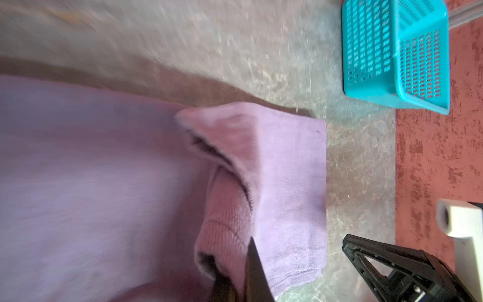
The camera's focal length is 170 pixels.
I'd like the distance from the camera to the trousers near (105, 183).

About 0.150 m

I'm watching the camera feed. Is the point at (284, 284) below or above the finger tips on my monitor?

Below

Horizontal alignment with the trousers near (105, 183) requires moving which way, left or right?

Left

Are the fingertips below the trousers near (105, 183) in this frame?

Yes

